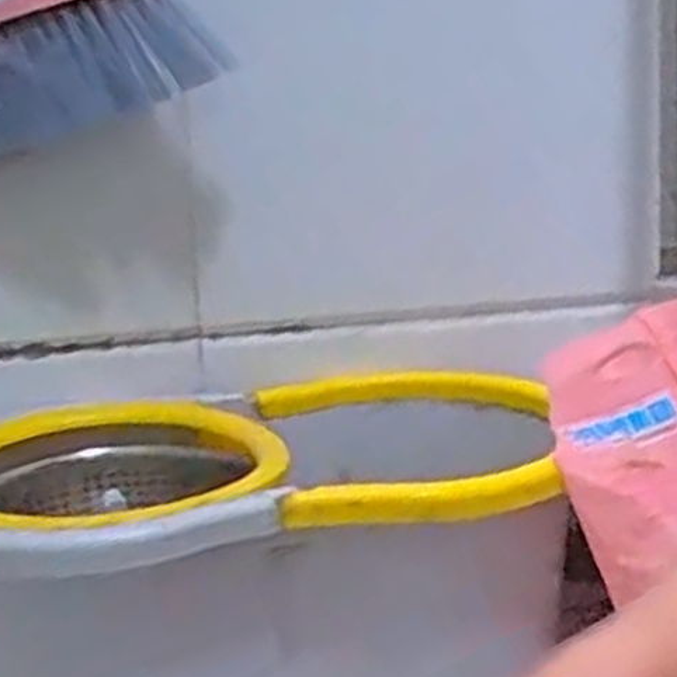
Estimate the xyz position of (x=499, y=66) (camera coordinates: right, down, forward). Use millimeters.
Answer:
(129, -217, 892)

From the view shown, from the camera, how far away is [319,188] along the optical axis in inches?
34.53

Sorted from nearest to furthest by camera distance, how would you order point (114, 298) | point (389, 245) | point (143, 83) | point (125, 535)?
1. point (125, 535)
2. point (143, 83)
3. point (114, 298)
4. point (389, 245)

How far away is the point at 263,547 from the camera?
630 mm

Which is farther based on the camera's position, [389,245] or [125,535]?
[389,245]

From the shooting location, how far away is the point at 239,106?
78.5 cm

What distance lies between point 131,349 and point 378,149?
24.7cm

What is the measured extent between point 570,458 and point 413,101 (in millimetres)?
335

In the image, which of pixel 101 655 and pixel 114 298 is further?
pixel 114 298

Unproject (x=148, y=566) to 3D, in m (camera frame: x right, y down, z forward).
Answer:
(-0.099, 0.119, 0.598)

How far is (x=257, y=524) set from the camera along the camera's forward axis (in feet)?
2.039

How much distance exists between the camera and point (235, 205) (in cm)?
84.6

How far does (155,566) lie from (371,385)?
287 mm

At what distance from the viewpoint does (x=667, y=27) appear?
809 mm

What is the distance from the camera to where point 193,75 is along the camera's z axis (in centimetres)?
74.8

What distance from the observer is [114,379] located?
807mm

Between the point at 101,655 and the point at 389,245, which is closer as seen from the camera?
the point at 101,655

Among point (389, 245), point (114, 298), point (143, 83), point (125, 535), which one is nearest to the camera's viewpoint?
point (125, 535)

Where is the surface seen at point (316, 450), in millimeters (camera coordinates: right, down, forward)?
(-16, 83, 844)

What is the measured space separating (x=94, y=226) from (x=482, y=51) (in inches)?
12.82

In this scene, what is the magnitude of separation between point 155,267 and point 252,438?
15.2 cm

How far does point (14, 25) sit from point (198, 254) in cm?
22.5

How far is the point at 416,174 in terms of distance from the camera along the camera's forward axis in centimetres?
91.7
